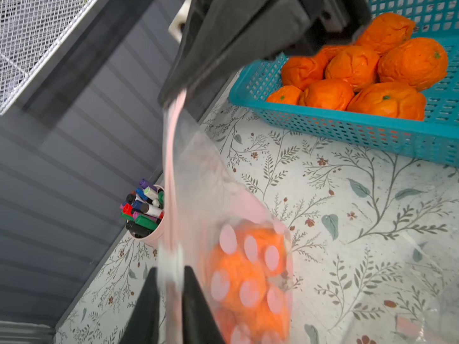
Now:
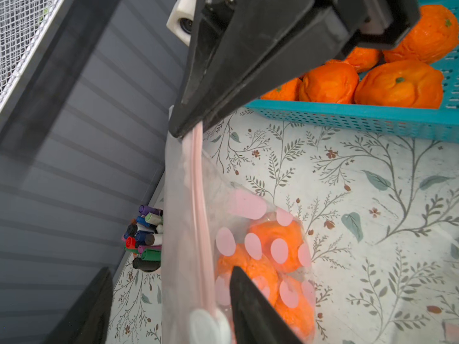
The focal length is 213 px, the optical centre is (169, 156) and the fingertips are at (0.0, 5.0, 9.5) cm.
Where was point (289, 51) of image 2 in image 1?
[260, 26]
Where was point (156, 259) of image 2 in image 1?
[148, 226]
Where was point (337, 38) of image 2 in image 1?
[300, 21]
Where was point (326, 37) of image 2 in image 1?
[290, 18]
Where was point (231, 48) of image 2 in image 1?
[211, 21]
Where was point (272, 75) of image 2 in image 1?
[247, 48]
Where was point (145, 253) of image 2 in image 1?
[138, 218]
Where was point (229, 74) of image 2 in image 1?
[209, 44]
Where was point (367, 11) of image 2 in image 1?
[325, 5]
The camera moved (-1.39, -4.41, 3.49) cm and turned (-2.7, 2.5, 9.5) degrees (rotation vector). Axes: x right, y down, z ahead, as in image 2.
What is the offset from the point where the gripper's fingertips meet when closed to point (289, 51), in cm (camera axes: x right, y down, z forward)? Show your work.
Same point in image 1: (260, 26)
Lens distortion: small
With the camera's turn undone = (260, 26) rotated by (2.7, -2.5, -9.5) degrees = (228, 1)
Parallax in x = 228 − 289 = -61 px
Pixels from centre = 228 − 169 = 59 px
Depth = (focal length × move right − pixels from centre × move ahead) ÷ parallax = (213 × (-1.39) − 59 × 3.49) ÷ (-61) = (-296.07 − 205.91) ÷ (-61) = -501.98 ÷ (-61) = 8.2 cm
Right of the camera ≈ 4.6 cm
Down from the camera ≈ -3.8 cm
From the fingertips = (right, down, depth) − fingertips = (4.6, -3.8, 8.2) − (0.0, 5.0, 9.5) = (4.6, -8.8, -1.3) cm
Would the fingertips close on that exact spot? no
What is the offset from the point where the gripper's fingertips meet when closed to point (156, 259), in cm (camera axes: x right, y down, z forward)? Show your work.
Same point in image 1: (148, 226)
Lens distortion: small
With the camera's turn undone = (148, 226) rotated by (2.7, -2.5, -9.5) degrees = (150, 219)
Parallax in y = 219 − 259 = -40 px
Pixels from centre = 219 − 156 = 63 px
Depth = (focal length × move down − pixels from centre × move ahead) ÷ parallax = (213 × (-4.41) − 63 × 3.49) ÷ (-40) = (-939.33 − 219.87) ÷ (-40) = -1159.2 ÷ (-40) = 29.0 cm
Right of the camera ≈ -1.8 cm
Down from the camera ≈ 13.1 cm
From the fingertips = (right, down, depth) − fingertips = (-1.8, 13.1, 29.0) − (0.0, 5.0, 9.5) = (-1.8, 8.1, 19.5) cm
Would the fingertips close on that exact spot? no
